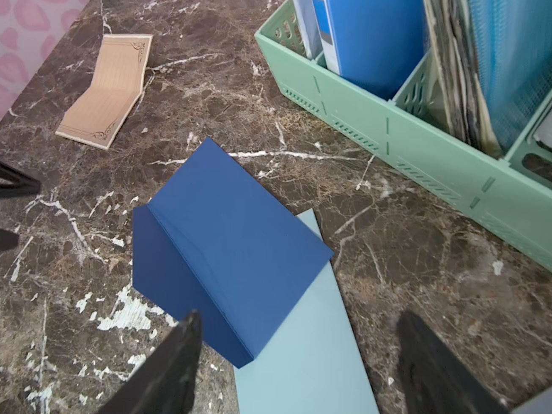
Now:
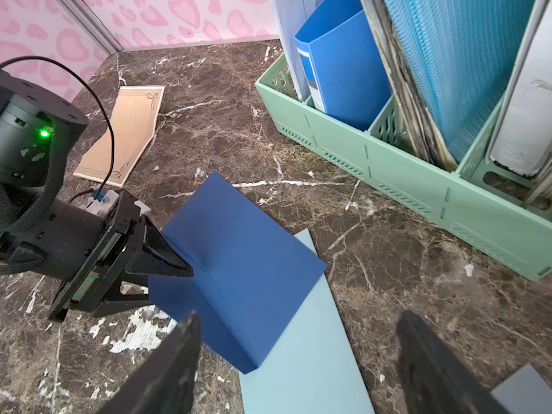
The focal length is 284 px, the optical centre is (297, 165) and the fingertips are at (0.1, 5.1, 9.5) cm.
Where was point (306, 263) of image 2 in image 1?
[309, 249]
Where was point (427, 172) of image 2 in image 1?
[461, 155]
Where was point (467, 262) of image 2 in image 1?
[495, 259]
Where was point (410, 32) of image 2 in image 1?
out of view
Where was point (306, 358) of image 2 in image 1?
[307, 353]
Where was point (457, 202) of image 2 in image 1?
[498, 194]
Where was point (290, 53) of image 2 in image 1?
out of view
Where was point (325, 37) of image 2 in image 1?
out of view
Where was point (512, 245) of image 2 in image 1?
out of view
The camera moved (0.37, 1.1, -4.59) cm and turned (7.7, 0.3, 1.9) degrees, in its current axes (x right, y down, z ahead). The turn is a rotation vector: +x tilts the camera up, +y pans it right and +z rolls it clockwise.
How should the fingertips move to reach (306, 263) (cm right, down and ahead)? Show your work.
Same point in image 1: (309, 249)
Lens distortion: small
Corrected for the turn = (309, 249) rotated by (-7.7, -0.3, -1.9) degrees = (312, 292)
Shift in y = 292 - 263 = 29 px
Pixels from centre = 292 - 165 = 127 px
Depth = (focal length * move down - pixels from centre * move ahead) / shift = (284 * 1.1 - 127 * (-4.59)) / 29 = (312.4 - (-582.93)) / 29 = 895.33 / 29 = 30.9 cm
Right of the camera ~ 0.9 cm
Down from the camera ~ 9.9 cm
From the fingertips = (right, down, depth) - fingertips = (0.9, 9.9, 30.9) - (0.1, 5.1, 9.5) = (0.8, 4.8, 21.4) cm
Between the fingers? no
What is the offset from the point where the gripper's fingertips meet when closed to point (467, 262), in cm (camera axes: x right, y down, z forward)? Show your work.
Same point in image 1: (495, 259)
Lens distortion: small
Corrected for the turn = (495, 259) rotated by (-7.7, -0.3, -1.9) degrees = (507, 296)
Shift in x = 507 - 467 = 40 px
Pixels from centre = 507 - 297 = 210 px
Depth = (focal length * move right - pixels from centre * move ahead) / shift = (284 * 0.37 - 210 * (-4.59)) / 40 = (105.08 - (-963.9)) / 40 = 1068.98 / 40 = 26.7 cm
Right of the camera ~ 15.9 cm
Down from the camera ~ 8.5 cm
From the fingertips = (right, down, depth) - fingertips = (15.9, 8.5, 26.7) - (0.1, 5.1, 9.5) = (15.8, 3.4, 17.2) cm
Between the fingers? no
